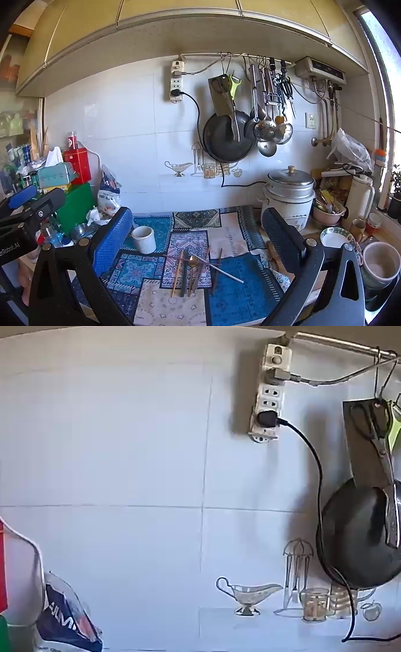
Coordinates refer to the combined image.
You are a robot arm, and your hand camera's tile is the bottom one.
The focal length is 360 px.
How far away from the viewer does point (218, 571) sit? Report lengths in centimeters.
Approximately 69.5 centimeters.
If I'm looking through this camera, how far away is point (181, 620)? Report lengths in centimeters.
Approximately 69.0 centimeters.
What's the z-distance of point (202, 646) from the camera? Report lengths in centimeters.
Approximately 68.9 centimeters.
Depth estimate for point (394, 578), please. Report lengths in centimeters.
Approximately 70.3 centimeters.
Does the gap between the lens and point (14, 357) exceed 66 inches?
Nope.
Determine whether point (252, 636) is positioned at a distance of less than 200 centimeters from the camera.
Yep.
